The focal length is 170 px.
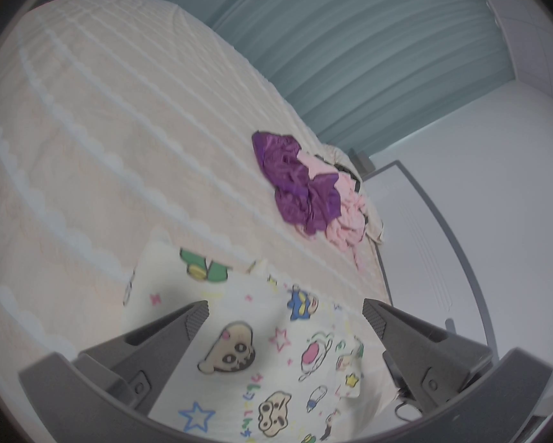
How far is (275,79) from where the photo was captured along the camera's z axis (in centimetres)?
103.8

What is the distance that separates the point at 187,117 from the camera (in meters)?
0.221

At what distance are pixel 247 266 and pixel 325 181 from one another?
0.236m

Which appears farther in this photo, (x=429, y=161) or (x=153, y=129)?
(x=429, y=161)

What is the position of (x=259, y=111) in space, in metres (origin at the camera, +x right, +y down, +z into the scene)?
(-0.056, -0.345, 0.465)

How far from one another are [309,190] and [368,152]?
152.5cm

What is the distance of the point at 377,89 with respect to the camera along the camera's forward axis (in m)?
0.971

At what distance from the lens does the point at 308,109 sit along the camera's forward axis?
119.7 centimetres

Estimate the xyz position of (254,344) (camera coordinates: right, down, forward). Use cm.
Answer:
(-1.9, 10.3, 12.0)

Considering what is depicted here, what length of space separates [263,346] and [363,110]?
1.647 metres

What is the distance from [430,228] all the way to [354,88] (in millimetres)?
1156

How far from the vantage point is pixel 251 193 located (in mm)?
268

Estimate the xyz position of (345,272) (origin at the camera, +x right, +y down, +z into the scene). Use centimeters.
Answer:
(18.9, 14.2, 42.8)

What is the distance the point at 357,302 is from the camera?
0.414 meters

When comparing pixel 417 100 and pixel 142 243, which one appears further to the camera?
pixel 417 100

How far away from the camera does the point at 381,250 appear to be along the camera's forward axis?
0.863 meters

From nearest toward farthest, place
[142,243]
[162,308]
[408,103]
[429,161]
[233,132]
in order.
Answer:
[162,308]
[142,243]
[233,132]
[429,161]
[408,103]

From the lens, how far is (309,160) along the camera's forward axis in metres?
0.448

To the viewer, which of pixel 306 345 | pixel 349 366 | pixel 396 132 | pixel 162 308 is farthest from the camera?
pixel 396 132

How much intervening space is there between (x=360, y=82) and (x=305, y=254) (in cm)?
144.2

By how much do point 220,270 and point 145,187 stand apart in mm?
112

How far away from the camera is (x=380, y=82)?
0.924 metres
